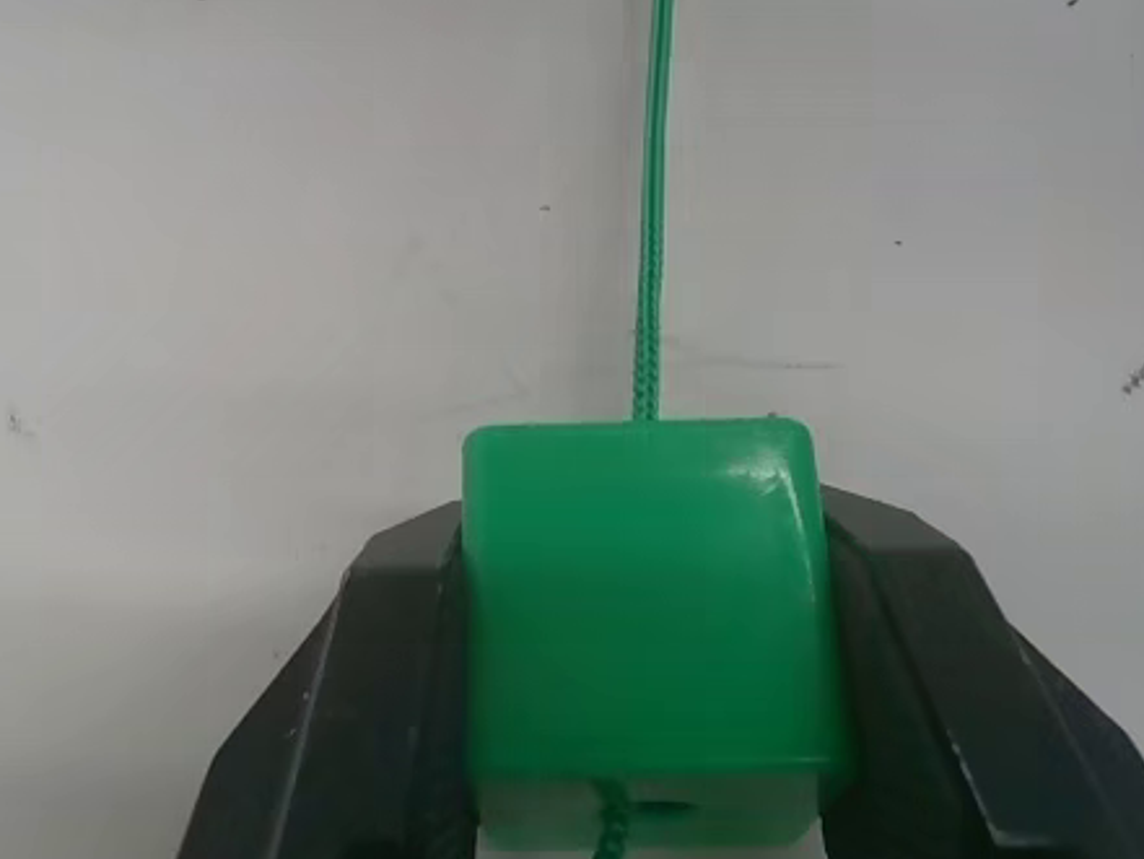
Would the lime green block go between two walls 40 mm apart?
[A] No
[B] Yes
[B]
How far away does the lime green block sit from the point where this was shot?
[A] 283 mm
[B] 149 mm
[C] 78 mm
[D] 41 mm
[C]
